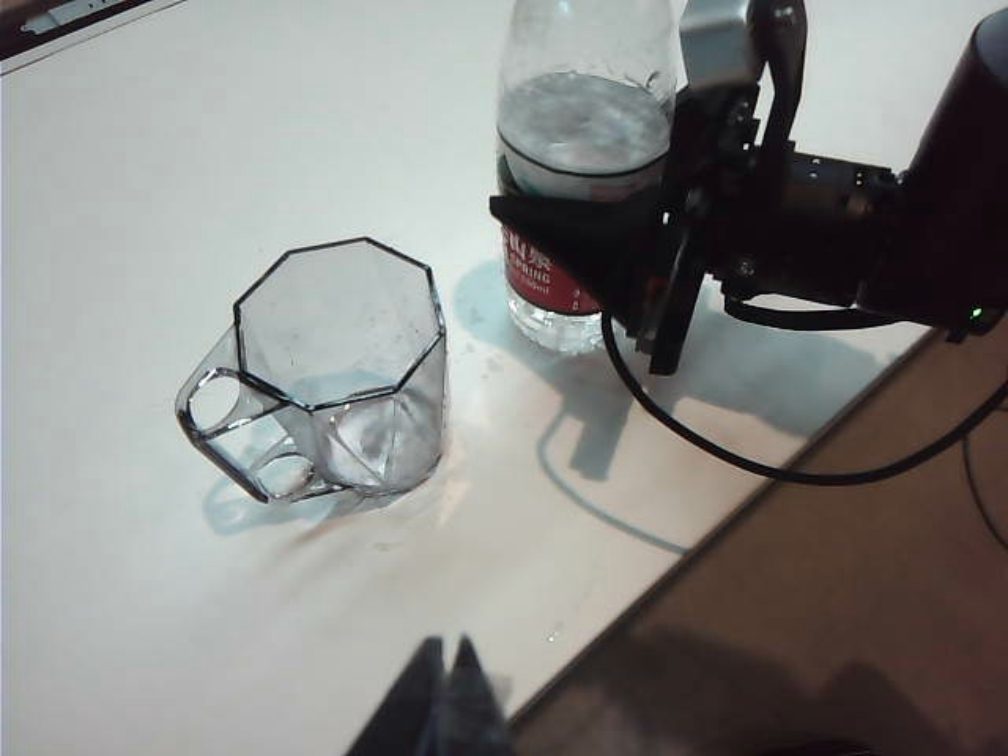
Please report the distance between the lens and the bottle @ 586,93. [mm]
265 mm
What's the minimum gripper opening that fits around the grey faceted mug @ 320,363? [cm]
9.3 cm
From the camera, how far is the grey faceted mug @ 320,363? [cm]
35.0 cm
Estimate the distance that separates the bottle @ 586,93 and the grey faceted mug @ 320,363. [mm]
178 mm
